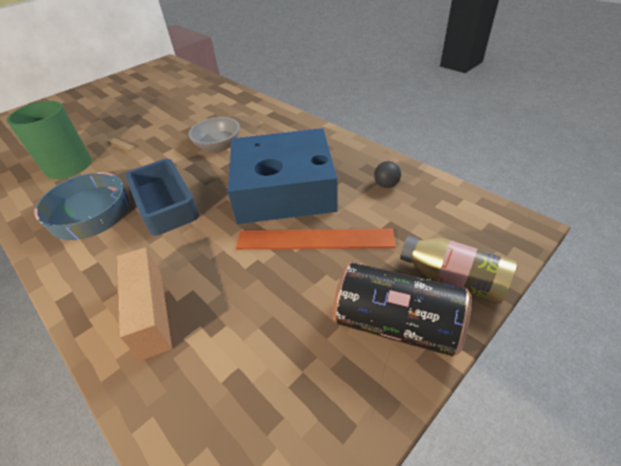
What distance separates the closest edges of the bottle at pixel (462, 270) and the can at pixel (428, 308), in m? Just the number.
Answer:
0.021
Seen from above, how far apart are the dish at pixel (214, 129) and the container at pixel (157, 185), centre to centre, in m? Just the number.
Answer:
0.173
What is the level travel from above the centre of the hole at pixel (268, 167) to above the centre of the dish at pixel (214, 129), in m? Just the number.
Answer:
0.205
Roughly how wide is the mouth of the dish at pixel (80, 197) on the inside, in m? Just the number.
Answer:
0.115
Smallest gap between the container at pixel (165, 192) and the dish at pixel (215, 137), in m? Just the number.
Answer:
0.066
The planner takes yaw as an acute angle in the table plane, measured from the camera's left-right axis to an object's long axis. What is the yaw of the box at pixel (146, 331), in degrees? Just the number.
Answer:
68
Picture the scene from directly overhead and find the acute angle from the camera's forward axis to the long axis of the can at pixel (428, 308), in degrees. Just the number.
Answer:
67
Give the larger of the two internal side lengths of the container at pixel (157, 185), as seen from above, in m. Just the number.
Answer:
0.114
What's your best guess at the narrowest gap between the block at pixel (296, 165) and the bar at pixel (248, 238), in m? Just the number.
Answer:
0.018
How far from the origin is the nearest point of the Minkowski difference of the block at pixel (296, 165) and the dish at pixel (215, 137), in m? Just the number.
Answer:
0.057
